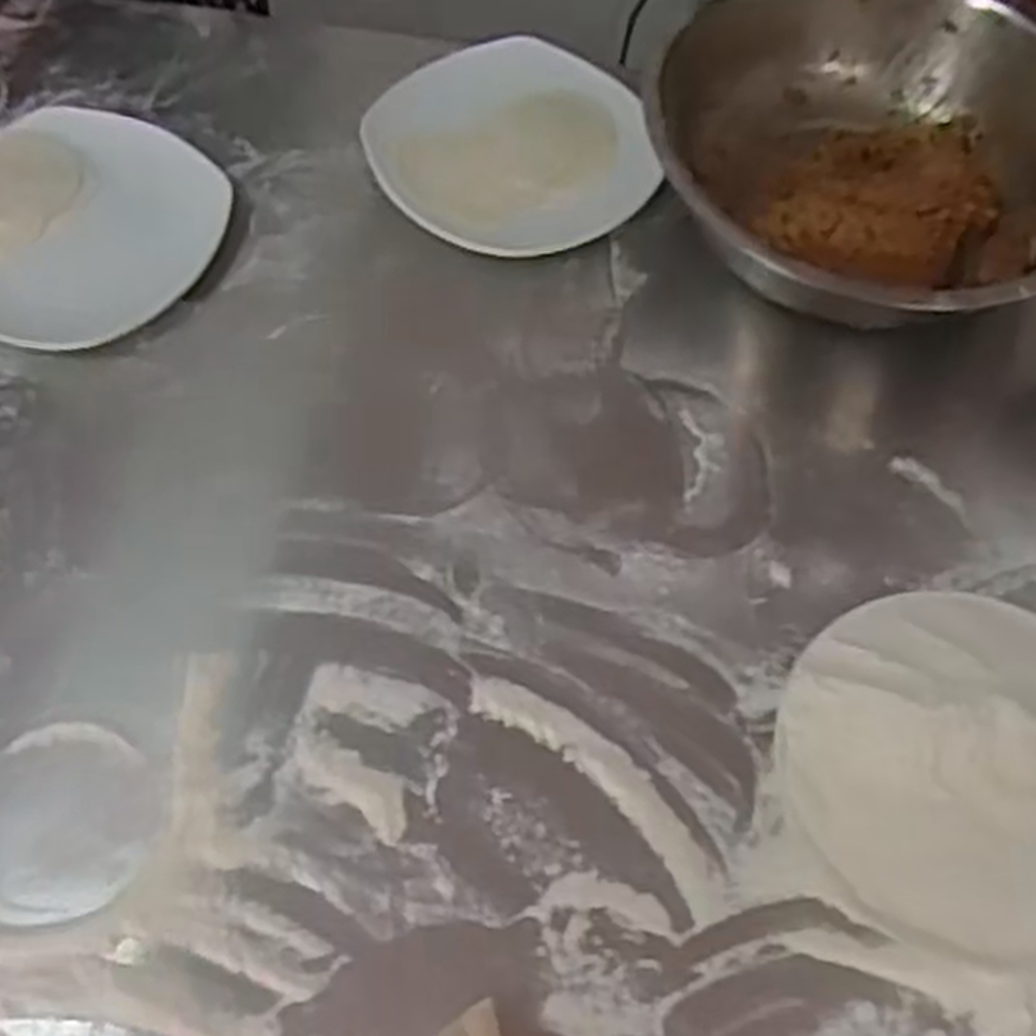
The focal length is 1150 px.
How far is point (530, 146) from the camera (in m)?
0.745
